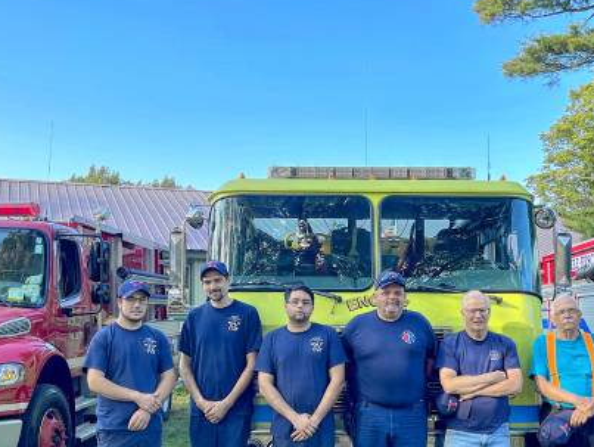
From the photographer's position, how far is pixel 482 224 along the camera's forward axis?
558 centimetres

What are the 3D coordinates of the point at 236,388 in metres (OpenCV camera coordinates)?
(-0.38, 1.05, 4.75)

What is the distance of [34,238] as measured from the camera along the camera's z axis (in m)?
7.81

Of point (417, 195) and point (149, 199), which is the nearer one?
point (417, 195)

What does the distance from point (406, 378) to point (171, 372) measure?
1.56 m

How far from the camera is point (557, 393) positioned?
452cm

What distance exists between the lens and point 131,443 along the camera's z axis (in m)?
4.72

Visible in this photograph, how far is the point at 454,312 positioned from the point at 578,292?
732 centimetres

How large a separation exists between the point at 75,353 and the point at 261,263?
335 cm

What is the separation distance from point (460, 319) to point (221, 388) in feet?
5.69

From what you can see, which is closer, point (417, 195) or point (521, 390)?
point (521, 390)

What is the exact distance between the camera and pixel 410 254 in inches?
220

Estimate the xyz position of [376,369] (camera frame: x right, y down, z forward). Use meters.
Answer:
(0.49, 0.91, 4.59)

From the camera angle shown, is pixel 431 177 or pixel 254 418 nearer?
pixel 254 418

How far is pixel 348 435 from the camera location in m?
4.91

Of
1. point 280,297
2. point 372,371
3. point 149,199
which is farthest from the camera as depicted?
point 149,199

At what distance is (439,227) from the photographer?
18.4ft

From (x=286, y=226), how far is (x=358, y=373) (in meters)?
1.45

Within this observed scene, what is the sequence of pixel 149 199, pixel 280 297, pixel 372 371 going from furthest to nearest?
pixel 149 199, pixel 280 297, pixel 372 371

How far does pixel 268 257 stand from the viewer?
18.6ft

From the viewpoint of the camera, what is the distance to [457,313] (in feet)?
17.3

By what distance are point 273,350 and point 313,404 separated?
43 cm

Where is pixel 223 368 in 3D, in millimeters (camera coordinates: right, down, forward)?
(-470, 927, 4800)
